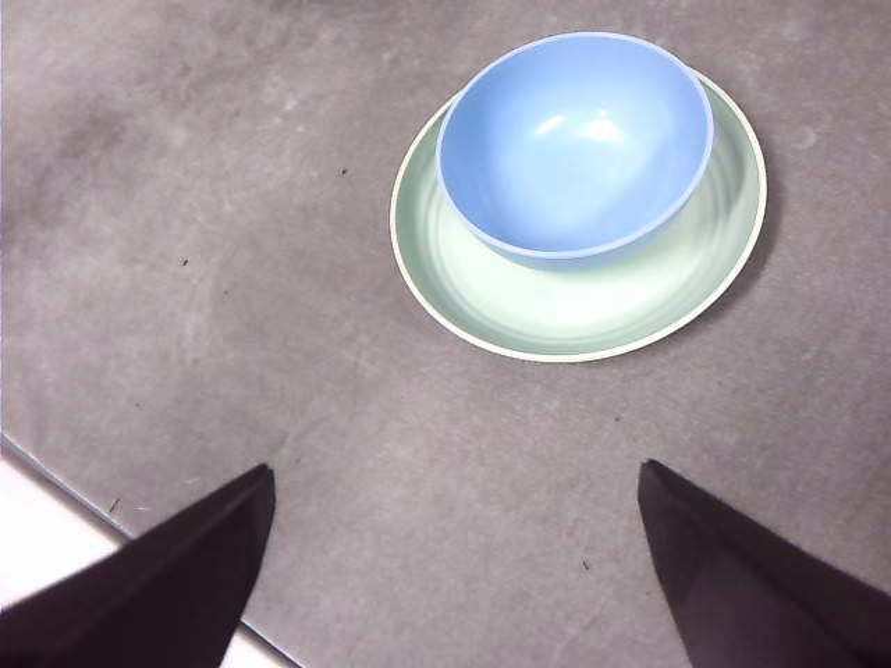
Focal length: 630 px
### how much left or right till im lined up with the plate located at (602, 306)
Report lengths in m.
Roughly 0.077 metres right.

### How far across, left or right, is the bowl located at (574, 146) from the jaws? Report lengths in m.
For the bowl located at (574, 146): 0.071 metres right.

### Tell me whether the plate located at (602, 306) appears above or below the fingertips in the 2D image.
In the 2D image, the plate located at (602, 306) is above the fingertips.

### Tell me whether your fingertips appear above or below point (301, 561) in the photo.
The fingertips appear above point (301, 561) in the photo.

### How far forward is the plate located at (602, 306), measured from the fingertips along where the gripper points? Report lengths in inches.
8.3 inches from the fingertips.

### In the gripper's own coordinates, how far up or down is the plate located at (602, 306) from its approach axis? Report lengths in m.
The gripper should go 0.036 metres down.

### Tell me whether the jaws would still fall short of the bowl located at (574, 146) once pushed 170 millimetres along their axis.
Yes

